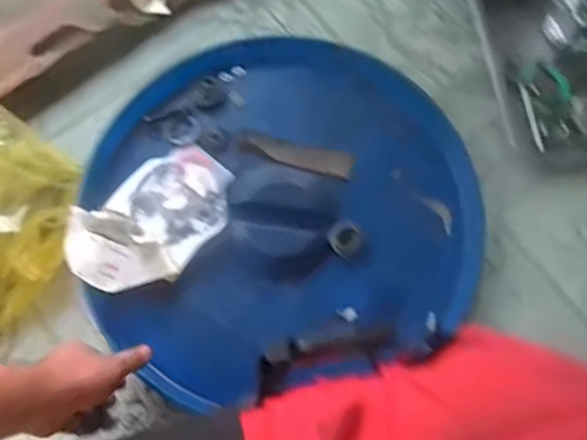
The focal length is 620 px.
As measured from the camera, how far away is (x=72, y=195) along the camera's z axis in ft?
2.36

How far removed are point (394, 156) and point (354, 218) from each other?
99 millimetres

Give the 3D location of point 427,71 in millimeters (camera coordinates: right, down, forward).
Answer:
(171, -189, 796)

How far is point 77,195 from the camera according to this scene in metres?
0.72

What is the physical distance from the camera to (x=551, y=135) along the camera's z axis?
0.76m

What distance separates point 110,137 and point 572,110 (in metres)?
0.56

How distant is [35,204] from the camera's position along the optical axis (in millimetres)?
708

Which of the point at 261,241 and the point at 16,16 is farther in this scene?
the point at 16,16

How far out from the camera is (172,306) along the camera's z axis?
0.69m

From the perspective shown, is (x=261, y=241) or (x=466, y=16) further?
(x=466, y=16)

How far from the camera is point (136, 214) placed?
2.344 feet

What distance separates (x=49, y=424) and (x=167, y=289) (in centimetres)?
21.1

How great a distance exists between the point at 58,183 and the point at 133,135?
0.341ft

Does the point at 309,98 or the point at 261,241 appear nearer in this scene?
the point at 261,241

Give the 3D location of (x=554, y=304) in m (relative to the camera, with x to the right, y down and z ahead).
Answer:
(0.304, 0.098, 0.727)

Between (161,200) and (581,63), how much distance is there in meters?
0.56

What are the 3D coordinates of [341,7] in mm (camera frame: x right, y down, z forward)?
(64, -282, 826)

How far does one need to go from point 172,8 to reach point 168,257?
33.2 centimetres

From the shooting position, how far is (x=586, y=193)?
742 mm

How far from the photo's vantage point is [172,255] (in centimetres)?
69.2

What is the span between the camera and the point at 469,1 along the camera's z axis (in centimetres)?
79.1
